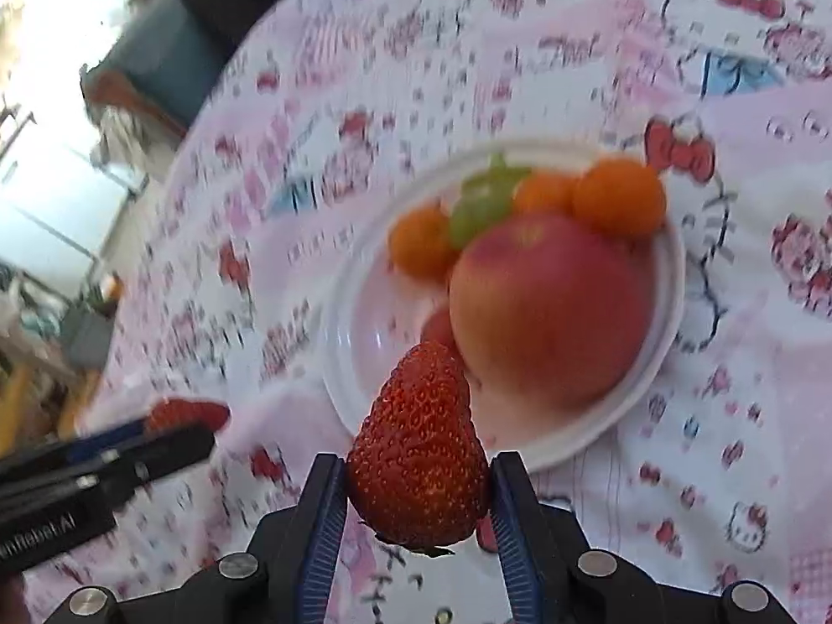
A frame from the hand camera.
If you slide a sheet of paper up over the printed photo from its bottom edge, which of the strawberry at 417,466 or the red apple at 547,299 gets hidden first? the strawberry
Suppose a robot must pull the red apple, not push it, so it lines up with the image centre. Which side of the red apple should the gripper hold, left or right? left
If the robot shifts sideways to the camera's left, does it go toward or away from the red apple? away from
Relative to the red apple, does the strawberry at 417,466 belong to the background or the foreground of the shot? the foreground
